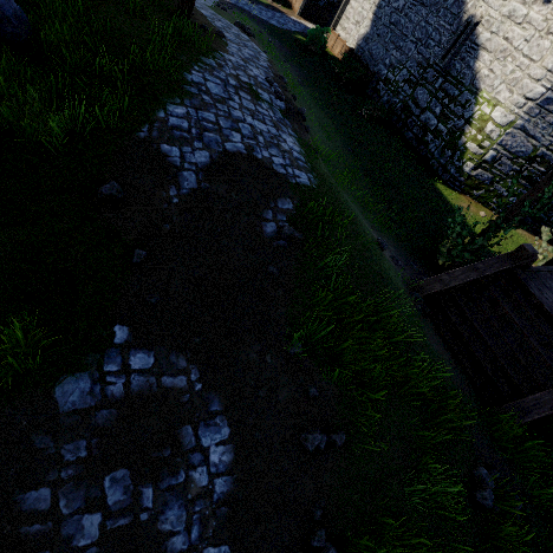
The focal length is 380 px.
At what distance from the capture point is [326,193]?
800 cm

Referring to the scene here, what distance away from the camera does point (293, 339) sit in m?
5.63

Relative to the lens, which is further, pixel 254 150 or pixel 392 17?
pixel 392 17

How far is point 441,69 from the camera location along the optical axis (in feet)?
61.9

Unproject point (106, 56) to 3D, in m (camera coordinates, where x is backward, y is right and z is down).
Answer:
(-6.20, -2.98, -3.87)

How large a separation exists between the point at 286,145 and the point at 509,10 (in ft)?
49.1

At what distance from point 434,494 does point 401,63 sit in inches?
845

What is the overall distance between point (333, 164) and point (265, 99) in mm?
4390

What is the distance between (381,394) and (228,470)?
7.81 ft

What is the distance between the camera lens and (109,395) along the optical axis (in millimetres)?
4498

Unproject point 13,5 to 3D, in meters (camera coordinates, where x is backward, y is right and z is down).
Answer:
(-5.68, -4.36, -4.50)

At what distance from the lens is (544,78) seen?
15.4 m

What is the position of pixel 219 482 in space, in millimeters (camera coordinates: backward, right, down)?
(-4778, -739, 2560)

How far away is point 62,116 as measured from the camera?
17.4 ft

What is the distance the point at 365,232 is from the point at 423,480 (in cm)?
458

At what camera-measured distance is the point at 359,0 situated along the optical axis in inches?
915

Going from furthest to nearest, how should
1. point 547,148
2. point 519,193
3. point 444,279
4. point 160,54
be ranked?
point 519,193 > point 547,148 > point 444,279 > point 160,54

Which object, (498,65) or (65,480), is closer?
(65,480)

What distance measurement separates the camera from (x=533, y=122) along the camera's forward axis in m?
16.2

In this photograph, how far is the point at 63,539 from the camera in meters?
3.89

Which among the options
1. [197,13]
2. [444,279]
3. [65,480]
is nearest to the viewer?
[65,480]

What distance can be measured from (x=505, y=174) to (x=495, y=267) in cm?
1045

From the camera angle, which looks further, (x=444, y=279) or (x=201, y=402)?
(x=444, y=279)
